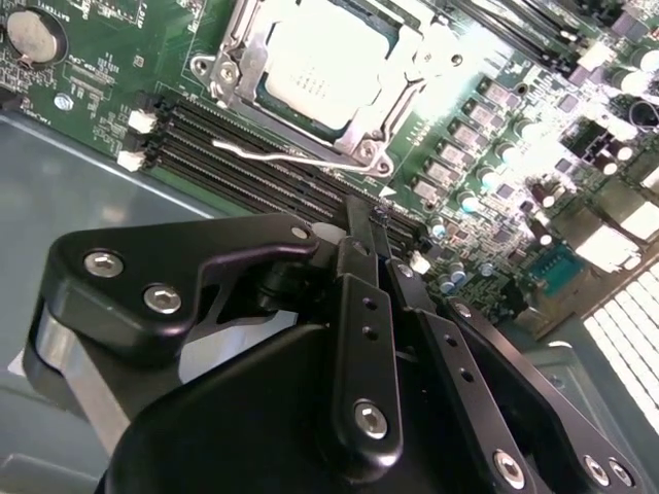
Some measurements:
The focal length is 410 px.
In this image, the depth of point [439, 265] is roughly 0.226 m.
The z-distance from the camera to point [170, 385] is 0.067 m.
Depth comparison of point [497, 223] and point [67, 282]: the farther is point [497, 223].
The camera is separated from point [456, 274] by 0.219 m.
